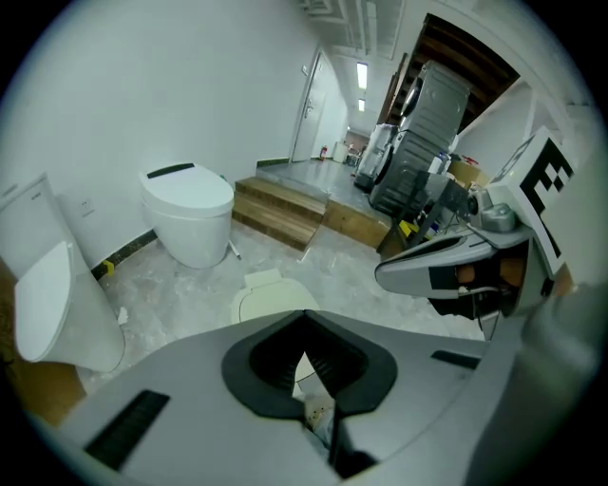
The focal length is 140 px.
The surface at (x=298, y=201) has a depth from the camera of 4.7 ft.
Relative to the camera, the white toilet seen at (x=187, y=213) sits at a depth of 1.7 ft.
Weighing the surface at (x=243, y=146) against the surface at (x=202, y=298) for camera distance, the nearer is the surface at (x=202, y=298).
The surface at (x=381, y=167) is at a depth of 4.6 ft.
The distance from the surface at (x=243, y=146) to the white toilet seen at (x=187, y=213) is 4.0 ft.
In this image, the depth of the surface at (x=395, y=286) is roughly 0.4 ft.
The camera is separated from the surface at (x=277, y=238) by 3.9 ft.
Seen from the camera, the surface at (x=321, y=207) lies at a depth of 4.8 ft.
